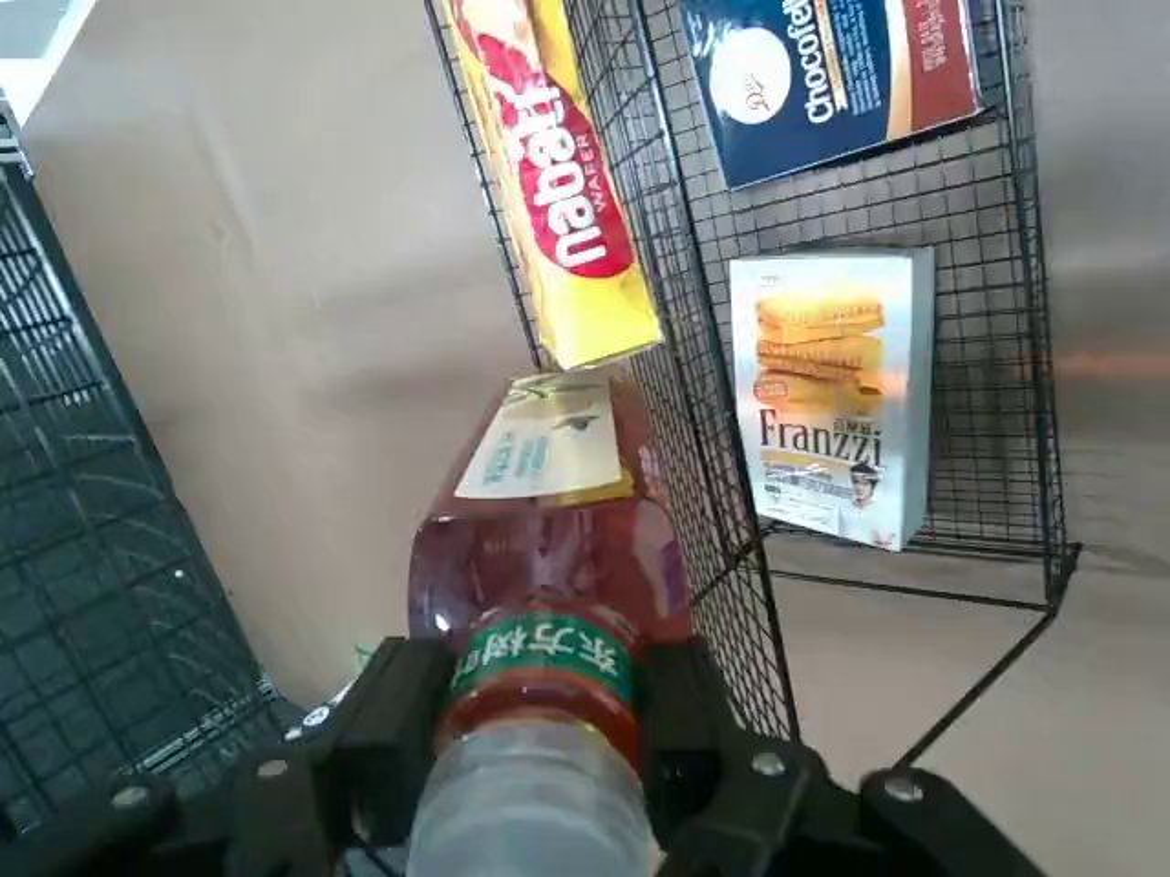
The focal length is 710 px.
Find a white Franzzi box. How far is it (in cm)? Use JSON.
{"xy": [834, 324], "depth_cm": 35.6}
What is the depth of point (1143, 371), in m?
0.322
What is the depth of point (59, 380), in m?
1.333
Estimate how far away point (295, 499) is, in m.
1.064
